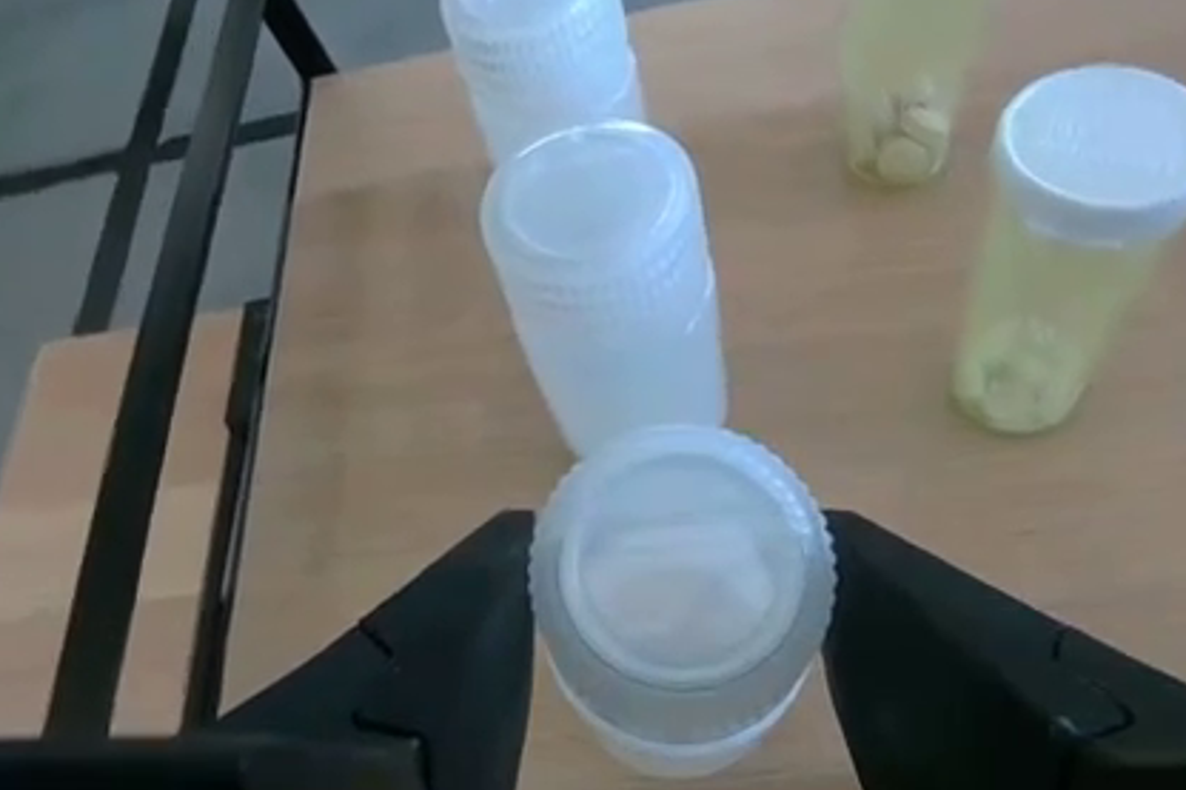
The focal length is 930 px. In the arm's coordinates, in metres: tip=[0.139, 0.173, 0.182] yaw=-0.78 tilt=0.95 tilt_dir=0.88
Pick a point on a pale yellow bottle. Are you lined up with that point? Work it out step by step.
Pale yellow bottle: at (1107, 152)
Where the gripper would land if lowered vertically: (672, 562)
Offset right in the image ≈ 0.060 m
Offset up in the image ≈ 0.048 m
Image right, in the arm's axes = (cos(yaw), sin(yaw)) = (cos(-0.78), sin(-0.78)) = (0.711, -0.703)
Image up, in the arm's axes = (-sin(yaw), cos(yaw)) = (0.703, 0.711)
Move = offset right × image right + offset up × image up = 0.060 × (0.711, -0.703) + 0.048 × (0.703, 0.711) = (0.076, -0.008) m
Goal = tip + move = (0.139, 0.173) + (0.076, -0.008) = (0.215, 0.165) m
Length of the move = √(0.076² + (-0.008)²) = 0.076 m
Lined up (within 0.02 m)? 0.076 ≥ 0.02, so no
